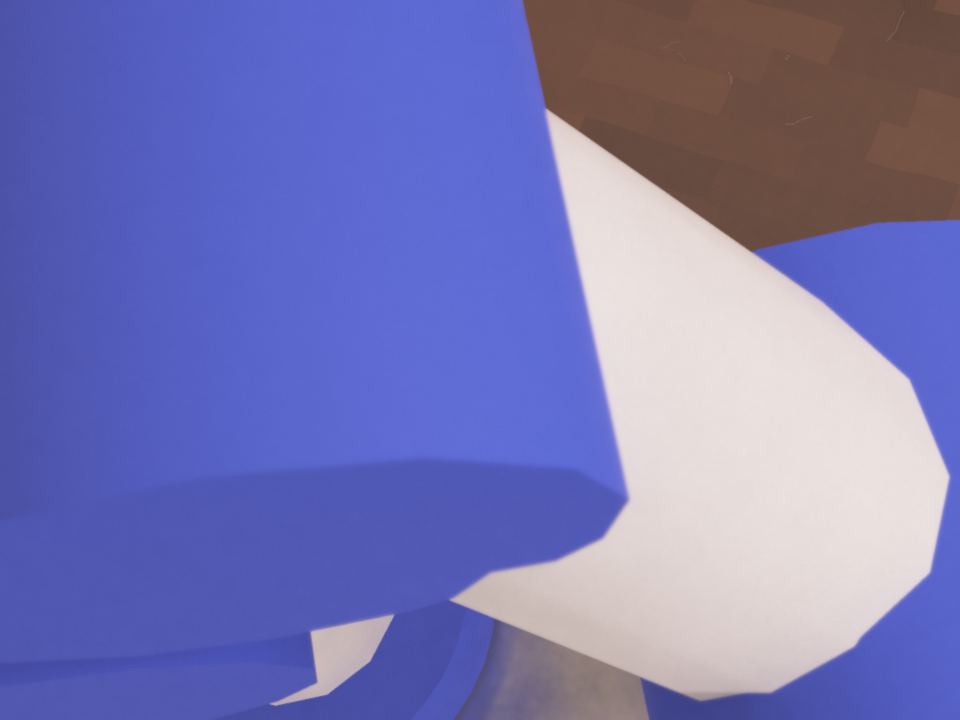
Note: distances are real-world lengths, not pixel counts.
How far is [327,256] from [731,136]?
35.8 cm

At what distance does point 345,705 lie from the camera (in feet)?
1.284

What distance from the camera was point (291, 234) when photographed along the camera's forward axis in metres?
0.128

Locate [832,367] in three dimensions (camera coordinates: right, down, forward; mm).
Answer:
(51, 1, 201)

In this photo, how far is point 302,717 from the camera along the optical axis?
392 millimetres

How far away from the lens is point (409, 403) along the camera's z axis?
0.410 feet

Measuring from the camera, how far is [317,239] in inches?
5.05

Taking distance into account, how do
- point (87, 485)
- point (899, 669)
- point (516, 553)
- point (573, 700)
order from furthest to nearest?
point (573, 700) > point (899, 669) > point (516, 553) > point (87, 485)

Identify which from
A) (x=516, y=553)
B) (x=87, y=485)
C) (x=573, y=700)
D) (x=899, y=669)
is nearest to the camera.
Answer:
(x=87, y=485)

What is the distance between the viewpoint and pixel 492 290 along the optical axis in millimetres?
138

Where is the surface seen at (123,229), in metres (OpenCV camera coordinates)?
(-0.032, -0.012, 0.125)

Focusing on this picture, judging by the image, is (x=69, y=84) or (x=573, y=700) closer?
(x=69, y=84)

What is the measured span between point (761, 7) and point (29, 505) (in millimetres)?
407

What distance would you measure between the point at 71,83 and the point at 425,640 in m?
0.284

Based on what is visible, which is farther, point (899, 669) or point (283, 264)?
point (899, 669)

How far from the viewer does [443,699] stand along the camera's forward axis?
15.40 inches

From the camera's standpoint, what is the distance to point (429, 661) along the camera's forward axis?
0.392 metres

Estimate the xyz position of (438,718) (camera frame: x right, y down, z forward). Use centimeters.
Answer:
(-1.2, 10.2, 39.6)

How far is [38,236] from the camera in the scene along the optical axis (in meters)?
0.126

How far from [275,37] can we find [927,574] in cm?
13.1

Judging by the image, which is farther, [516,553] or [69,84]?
[516,553]

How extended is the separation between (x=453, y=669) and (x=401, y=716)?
0.019 metres

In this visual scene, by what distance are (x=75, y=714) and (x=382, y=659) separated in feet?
0.538
